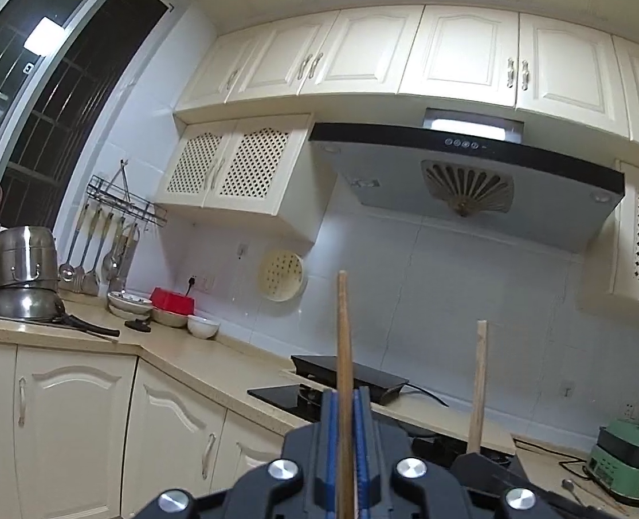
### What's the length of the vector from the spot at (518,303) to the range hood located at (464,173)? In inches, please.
Around 20.2 in.

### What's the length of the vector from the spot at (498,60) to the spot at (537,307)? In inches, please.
Around 34.1 in.

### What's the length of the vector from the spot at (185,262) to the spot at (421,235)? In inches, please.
Around 48.0 in.

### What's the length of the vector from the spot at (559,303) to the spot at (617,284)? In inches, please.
Around 13.3 in.

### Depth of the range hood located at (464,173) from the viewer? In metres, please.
Its depth is about 0.962 m.

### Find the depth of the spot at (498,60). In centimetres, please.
Looks like 91.3 cm.

